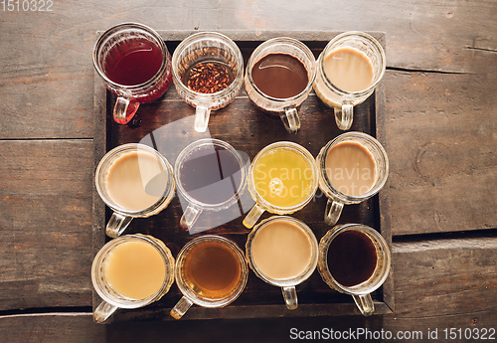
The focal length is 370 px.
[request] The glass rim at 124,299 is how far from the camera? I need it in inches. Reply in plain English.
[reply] The distance between the lens and the glass rim at 124,299 is 11.3 in.
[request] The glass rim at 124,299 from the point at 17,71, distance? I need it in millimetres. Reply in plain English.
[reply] The direct distance between the glass rim at 124,299 and the point at 17,71 works out to 232 mm.
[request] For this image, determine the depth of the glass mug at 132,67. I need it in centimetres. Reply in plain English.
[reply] The glass mug at 132,67 has a depth from the camera of 29.9 cm.
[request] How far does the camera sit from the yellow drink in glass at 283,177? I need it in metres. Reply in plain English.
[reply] The distance between the lens and the yellow drink in glass at 283,177 is 0.294 m.
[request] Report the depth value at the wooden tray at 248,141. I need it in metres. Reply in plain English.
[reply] The wooden tray at 248,141 has a depth from the camera of 0.306 m.
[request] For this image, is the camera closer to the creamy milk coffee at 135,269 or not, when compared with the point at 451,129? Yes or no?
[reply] yes
